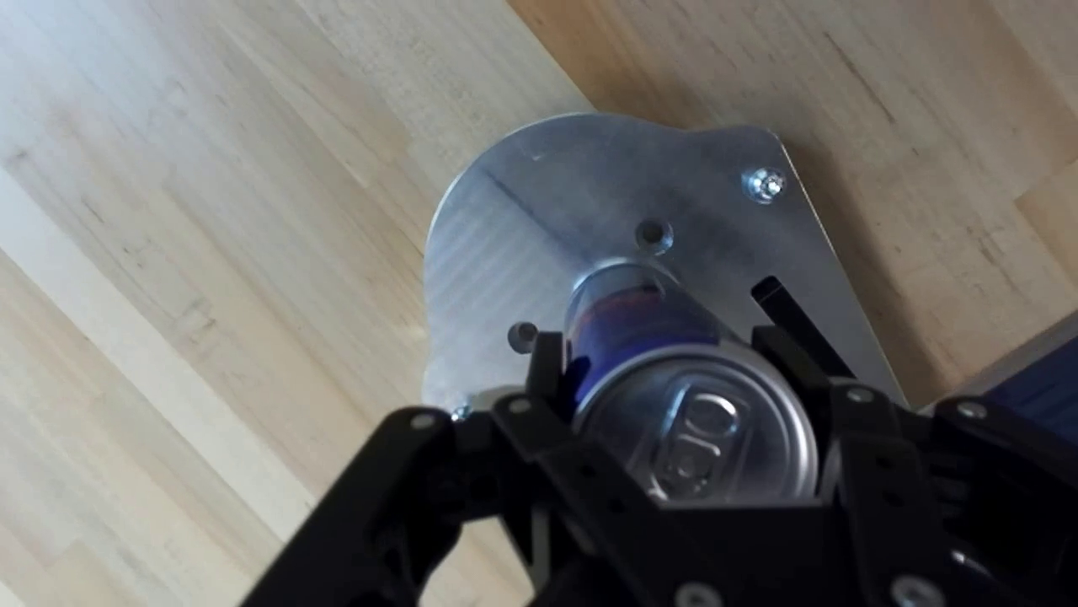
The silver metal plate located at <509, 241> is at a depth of 25.7 centimeters.
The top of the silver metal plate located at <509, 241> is 2.3 centimeters above the table.
